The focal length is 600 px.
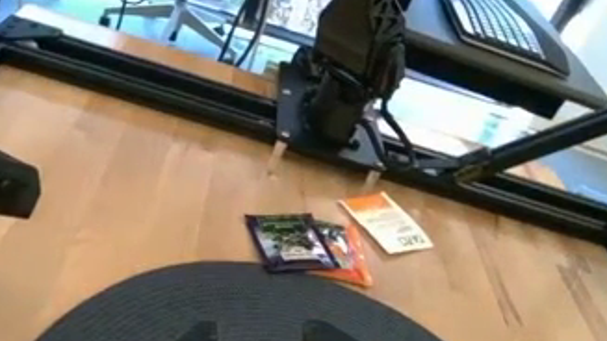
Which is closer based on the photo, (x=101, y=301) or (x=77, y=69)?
(x=101, y=301)

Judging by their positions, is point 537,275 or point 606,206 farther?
point 606,206

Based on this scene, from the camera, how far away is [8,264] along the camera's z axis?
38.9cm

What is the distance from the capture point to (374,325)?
0.482m

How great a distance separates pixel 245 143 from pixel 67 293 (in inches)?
11.73

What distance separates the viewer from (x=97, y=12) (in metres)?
2.657

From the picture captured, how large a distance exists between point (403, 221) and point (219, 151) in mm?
199

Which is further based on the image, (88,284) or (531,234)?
(531,234)

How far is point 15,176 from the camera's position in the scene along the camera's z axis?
0.214m

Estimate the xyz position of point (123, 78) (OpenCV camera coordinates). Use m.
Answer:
(-0.194, -0.099, 0.638)

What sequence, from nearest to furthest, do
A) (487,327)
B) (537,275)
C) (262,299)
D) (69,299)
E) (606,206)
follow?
(69,299)
(262,299)
(487,327)
(537,275)
(606,206)

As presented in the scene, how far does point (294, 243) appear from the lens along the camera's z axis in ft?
1.716

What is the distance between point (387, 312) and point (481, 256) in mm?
172

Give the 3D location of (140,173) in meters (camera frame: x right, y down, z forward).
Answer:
(-0.149, 0.002, 0.534)

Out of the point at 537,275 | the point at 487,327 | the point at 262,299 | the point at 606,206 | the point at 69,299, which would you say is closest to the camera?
the point at 69,299

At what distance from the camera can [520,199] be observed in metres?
0.735

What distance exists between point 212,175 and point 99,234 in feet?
0.502

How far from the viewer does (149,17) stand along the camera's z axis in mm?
2762

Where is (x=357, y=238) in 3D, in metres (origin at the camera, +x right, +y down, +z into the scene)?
(0.048, 0.065, 0.577)

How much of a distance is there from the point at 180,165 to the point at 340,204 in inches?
6.46

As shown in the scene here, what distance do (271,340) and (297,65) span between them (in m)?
0.444

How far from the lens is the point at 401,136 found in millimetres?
715

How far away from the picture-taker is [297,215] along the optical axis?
56.4 cm
